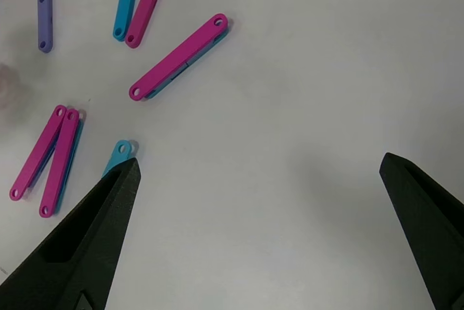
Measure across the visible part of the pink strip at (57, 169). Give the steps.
Physical size ≈ 12.8 cm
Opposite edges: (45, 217), (74, 109)
Size in pixels = sqrt((74 - 45)^2 + (217 - 109)^2) = 112 px
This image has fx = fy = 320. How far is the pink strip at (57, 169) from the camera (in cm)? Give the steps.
Distance = focal length * physical size / size in pixels = 320 * 12.8 / 112 = 36.6 cm
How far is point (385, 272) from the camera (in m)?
0.24
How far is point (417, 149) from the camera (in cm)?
25.0
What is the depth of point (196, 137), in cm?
32.0
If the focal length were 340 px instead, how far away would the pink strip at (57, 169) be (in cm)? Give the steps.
Distance = focal length * physical size / size in pixels = 340 * 12.8 / 112 = 38.9 cm
